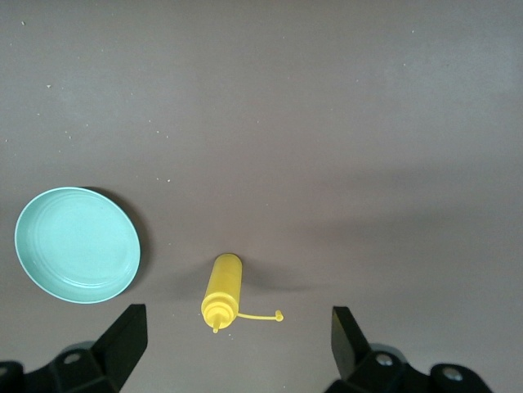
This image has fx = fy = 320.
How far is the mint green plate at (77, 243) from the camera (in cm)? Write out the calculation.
Actual span ≈ 19.7 cm
Edges: (15, 245), (139, 245)
Span in the image = 139 − 15 = 124 px
Distance = focal length × actual span ÷ span in the image = 320 × 19.7 ÷ 124 = 50.8 cm
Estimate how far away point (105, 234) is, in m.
0.519
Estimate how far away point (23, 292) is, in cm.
54.9
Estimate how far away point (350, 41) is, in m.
0.460
